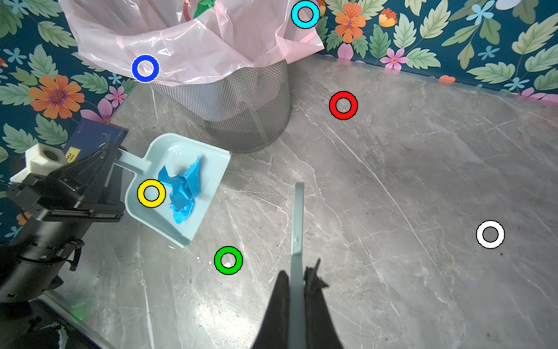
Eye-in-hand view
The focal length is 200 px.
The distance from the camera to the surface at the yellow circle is 284 mm.
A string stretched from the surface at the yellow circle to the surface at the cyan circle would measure 323 mm.
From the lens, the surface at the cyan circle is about 268 mm away.
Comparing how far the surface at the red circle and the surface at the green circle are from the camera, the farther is the surface at the red circle.
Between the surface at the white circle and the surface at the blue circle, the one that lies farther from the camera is the surface at the white circle.
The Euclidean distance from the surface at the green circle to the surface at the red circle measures 400 mm.
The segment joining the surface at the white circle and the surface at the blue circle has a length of 554 mm.
